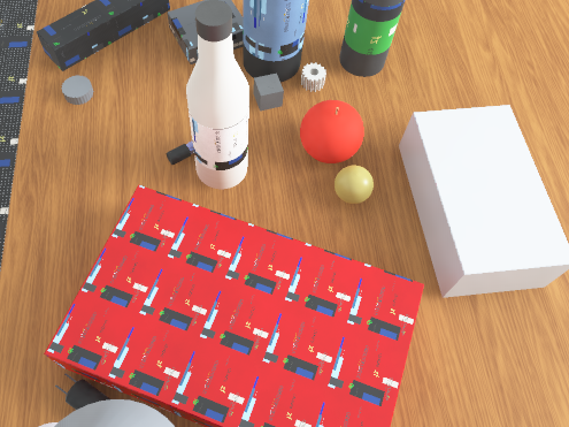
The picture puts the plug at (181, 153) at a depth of 25.0 in.
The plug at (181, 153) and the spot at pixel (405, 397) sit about 13.8 in from each other.
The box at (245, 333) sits 19.9 in from the camera.
